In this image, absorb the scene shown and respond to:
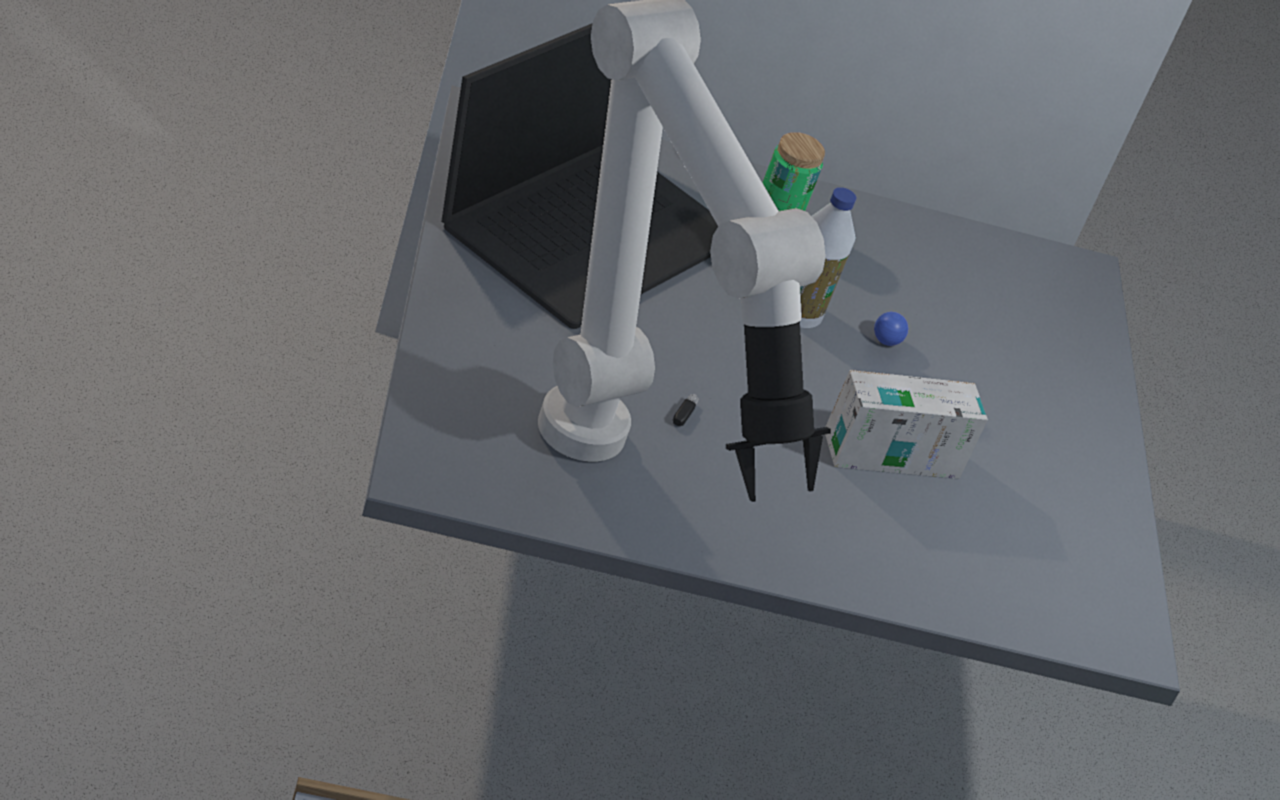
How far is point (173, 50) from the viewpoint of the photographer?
4.404m

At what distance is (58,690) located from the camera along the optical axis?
3299 millimetres

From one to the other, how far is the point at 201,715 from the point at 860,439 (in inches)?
37.91

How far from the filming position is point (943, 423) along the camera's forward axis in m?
3.020

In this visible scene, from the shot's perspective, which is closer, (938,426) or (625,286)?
(625,286)

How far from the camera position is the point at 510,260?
124.17 inches

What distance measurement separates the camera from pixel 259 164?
423.1 cm

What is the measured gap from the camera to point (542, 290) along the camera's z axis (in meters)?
3.127

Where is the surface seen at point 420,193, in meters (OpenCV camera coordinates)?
(-0.328, -0.309, 3.816)

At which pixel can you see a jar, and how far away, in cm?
[794, 171], 328.8 cm

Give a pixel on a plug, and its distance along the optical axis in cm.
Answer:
[685,410], 302.6 cm

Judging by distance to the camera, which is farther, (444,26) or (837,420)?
(444,26)

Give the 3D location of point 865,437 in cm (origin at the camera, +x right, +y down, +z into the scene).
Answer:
(26.7, 4.4, 301.6)

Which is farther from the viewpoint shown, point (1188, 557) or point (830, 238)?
point (1188, 557)

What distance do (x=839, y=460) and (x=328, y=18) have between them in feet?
6.284

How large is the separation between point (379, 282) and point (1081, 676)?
1578mm

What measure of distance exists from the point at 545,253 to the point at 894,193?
0.775 m

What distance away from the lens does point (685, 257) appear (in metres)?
3.255

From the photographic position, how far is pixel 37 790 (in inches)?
124.95
